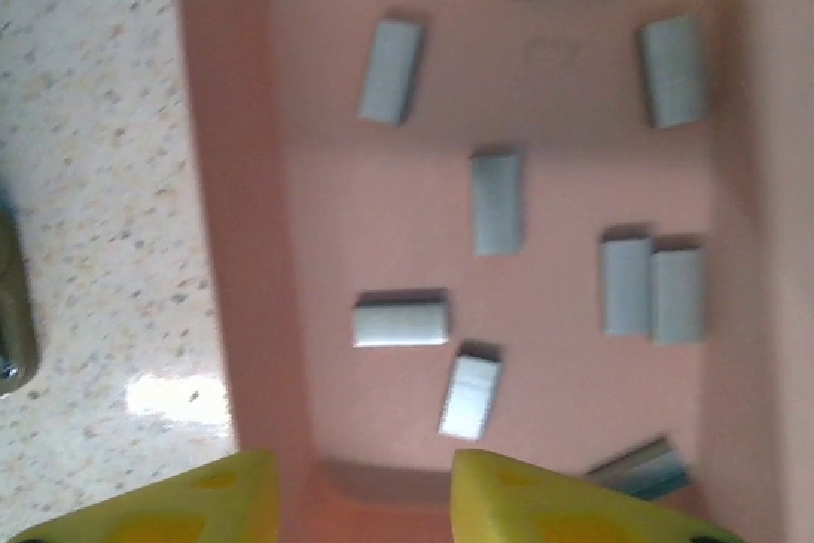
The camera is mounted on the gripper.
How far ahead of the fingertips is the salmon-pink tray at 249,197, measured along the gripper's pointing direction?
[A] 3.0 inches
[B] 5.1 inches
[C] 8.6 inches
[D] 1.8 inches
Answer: [A] 3.0 inches
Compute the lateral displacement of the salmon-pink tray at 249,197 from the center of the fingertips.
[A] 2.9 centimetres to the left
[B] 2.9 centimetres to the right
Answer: [A] 2.9 centimetres to the left
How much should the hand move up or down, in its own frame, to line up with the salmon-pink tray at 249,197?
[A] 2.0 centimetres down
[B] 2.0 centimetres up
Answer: [B] 2.0 centimetres up
